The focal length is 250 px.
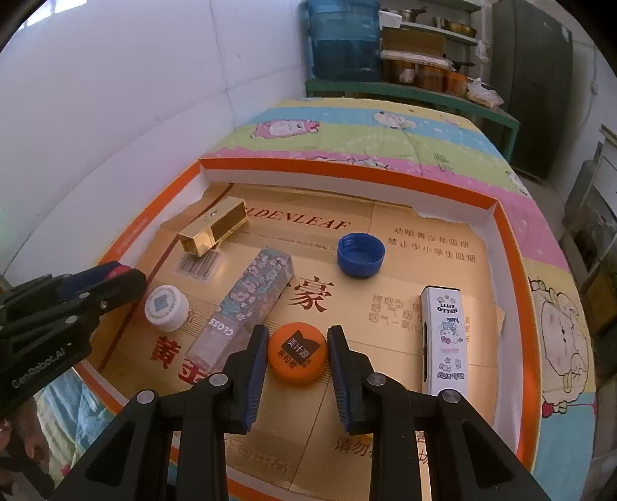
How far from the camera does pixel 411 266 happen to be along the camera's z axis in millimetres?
158

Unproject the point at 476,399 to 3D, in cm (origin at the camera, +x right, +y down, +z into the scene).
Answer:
(9.5, 8.0, 9.4)

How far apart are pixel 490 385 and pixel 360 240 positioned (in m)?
0.125

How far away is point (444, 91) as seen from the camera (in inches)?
26.59

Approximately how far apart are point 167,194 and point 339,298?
0.607 feet

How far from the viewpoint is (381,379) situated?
7.7 centimetres

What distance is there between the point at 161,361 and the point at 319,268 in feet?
0.389

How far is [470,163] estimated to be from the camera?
0.282 meters

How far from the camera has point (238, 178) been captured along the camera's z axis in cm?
24.1

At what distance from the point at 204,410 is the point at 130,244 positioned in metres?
0.175

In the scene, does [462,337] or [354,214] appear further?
[354,214]

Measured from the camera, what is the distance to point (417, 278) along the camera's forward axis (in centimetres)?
15.1

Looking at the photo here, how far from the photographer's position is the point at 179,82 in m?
0.262

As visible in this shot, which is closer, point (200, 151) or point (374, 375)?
point (374, 375)

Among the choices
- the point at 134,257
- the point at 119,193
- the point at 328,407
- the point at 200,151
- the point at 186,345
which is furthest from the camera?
the point at 200,151

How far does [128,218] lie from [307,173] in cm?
22.2

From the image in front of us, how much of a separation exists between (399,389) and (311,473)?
0.065 meters

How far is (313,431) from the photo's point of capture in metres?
0.096

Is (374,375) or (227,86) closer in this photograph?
(374,375)

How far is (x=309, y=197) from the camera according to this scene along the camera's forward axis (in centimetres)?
22.1

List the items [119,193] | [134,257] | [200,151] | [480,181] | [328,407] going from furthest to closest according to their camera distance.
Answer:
1. [200,151]
2. [480,181]
3. [119,193]
4. [134,257]
5. [328,407]

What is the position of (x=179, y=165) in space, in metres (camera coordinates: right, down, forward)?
(-0.188, -0.128, 0.313)

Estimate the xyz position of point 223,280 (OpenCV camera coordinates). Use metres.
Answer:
(-0.056, 0.019, 0.156)
